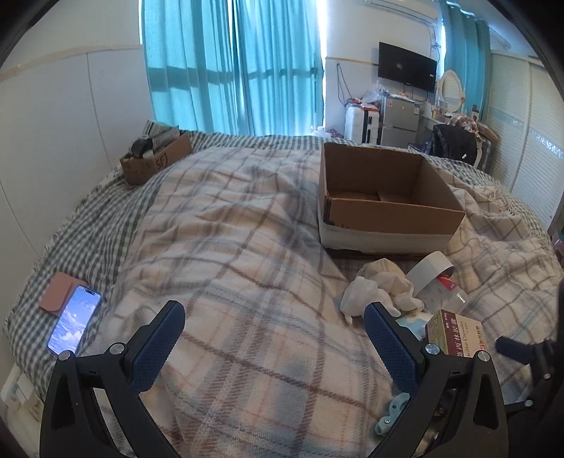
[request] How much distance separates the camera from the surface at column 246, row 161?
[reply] 52.3 cm
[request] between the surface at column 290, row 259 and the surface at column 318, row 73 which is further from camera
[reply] the surface at column 318, row 73
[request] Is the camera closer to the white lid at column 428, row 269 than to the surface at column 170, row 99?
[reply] yep
